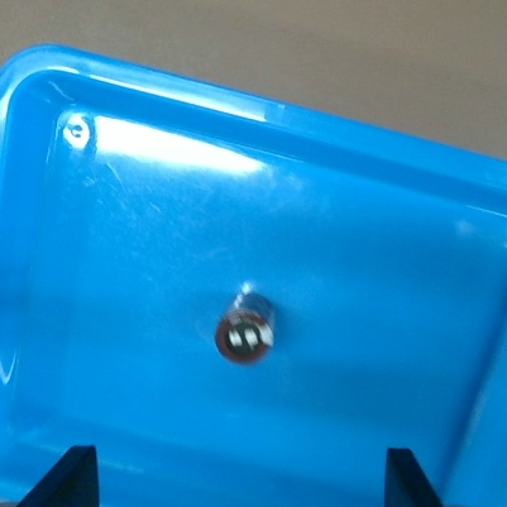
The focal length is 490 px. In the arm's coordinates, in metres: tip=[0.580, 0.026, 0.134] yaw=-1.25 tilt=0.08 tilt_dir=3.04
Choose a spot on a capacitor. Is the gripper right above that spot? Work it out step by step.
Capacitor: at (244, 330)
Where the gripper would land: (263, 354)
Error right in the picture ≈ -0.006 m
Error up in the picture ≈ 0.026 m
Picture right, in the arm's axes = (cos(yaw), sin(yaw)) = (cos(-1.25), sin(-1.25)) = (0.315, -0.949)
Picture up, in the arm's axes = (-sin(yaw), cos(yaw)) = (0.949, 0.315)
Move = error right × picture right + error up × picture up = -0.006 × (0.315, -0.949) + 0.026 × (0.949, 0.315) = (0.023, 0.014) m
Target = tip + move = (0.580, 0.026) + (0.023, 0.014) = (0.603, 0.040) m
Length of the move = √(0.023² + 0.014²) = 0.027 m
Lined up (within 0.02 m)? 0.027 ≥ 0.02, so no
